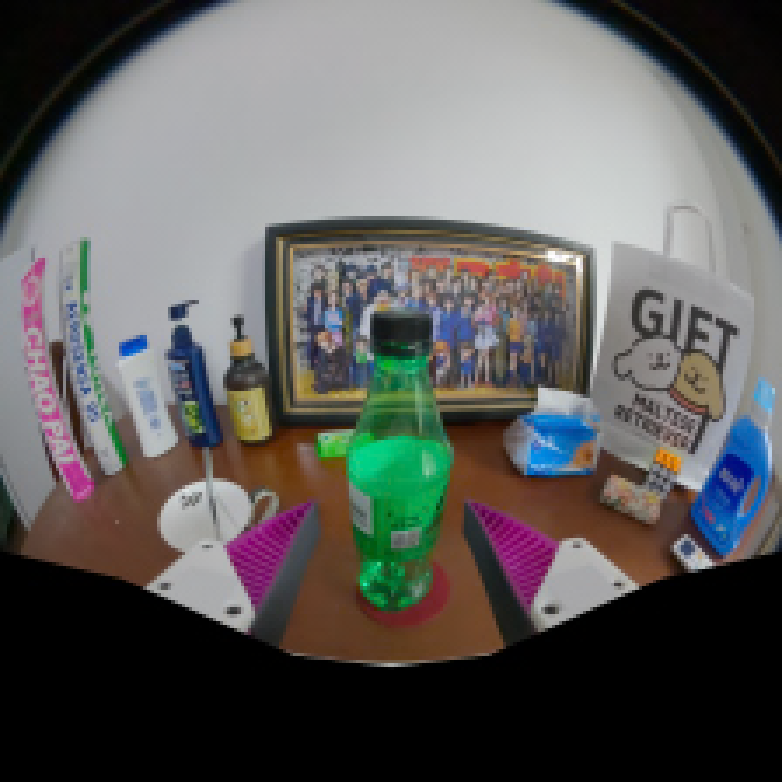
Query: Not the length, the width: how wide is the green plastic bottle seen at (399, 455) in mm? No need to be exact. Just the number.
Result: 55
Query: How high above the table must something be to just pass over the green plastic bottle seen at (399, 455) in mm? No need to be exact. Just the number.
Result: 247
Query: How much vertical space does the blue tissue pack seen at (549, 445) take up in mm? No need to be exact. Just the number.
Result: 84
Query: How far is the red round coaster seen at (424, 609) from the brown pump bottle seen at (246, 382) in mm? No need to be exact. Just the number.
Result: 382
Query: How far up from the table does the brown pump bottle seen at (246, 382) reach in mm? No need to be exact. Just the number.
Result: 161
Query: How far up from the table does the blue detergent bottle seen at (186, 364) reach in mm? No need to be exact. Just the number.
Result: 192
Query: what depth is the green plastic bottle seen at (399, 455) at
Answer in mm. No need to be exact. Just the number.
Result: 150
